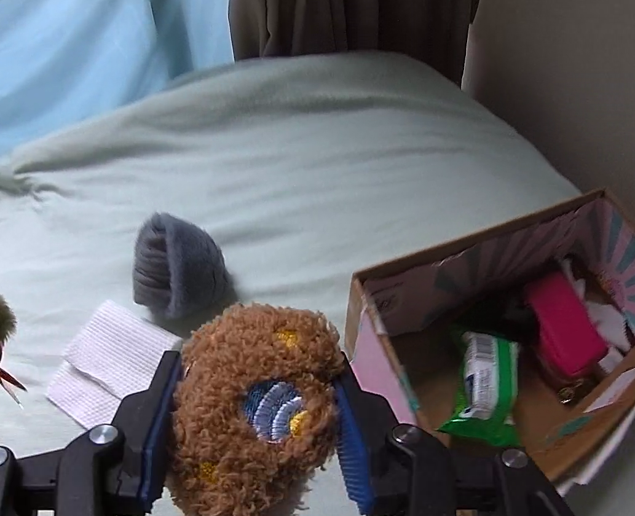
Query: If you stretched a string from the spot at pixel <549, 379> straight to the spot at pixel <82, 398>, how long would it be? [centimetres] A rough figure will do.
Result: approximately 41 cm
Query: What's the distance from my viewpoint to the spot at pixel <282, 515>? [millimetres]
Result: approximately 82 mm
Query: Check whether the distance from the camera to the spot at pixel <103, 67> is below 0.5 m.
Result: no
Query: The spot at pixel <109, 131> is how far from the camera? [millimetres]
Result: approximately 475 mm
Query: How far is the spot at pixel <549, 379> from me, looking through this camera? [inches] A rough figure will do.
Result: approximately 11 in
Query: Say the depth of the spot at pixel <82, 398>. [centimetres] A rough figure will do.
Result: approximately 27 cm
